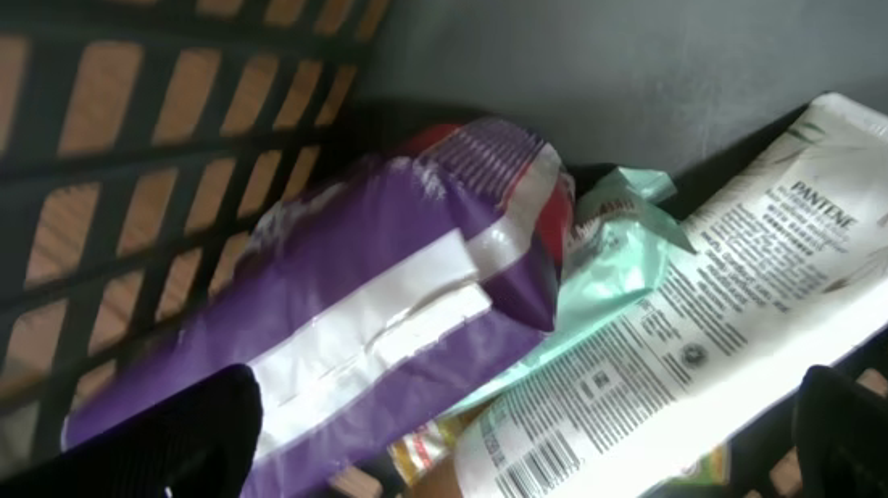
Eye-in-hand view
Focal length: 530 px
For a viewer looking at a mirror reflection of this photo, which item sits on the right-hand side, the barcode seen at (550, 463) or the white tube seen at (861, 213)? the barcode
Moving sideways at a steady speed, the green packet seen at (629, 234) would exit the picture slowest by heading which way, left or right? left
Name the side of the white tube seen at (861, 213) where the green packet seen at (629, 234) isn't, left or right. right
